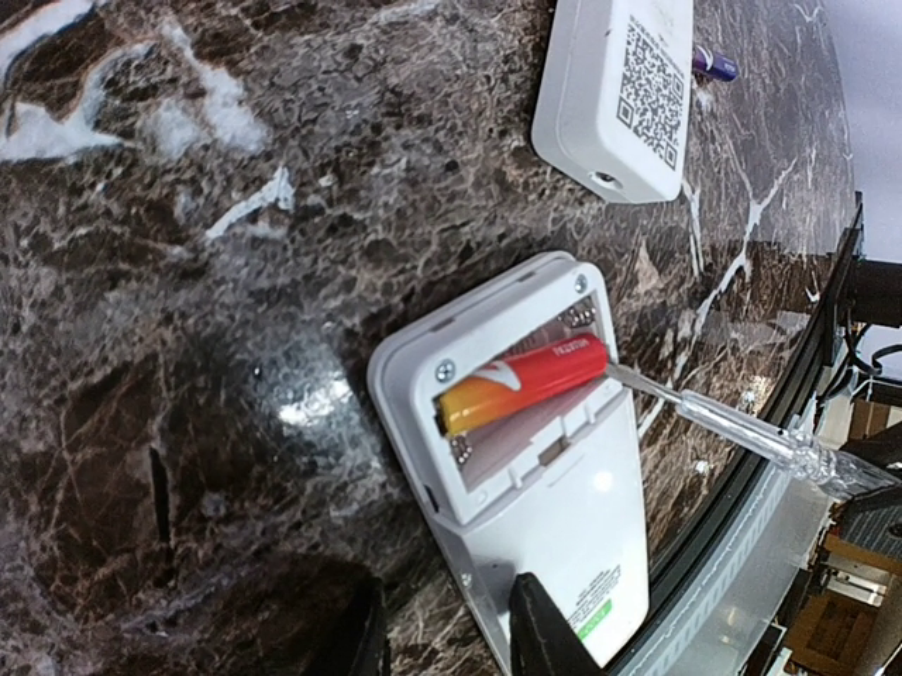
Is the purple battery to your left, gripper-wise? Return a boolean. False
Determine if the end effector, advanced 5.6 centimeters along its pointing direction, would still be short of the purple battery. Return a boolean. True
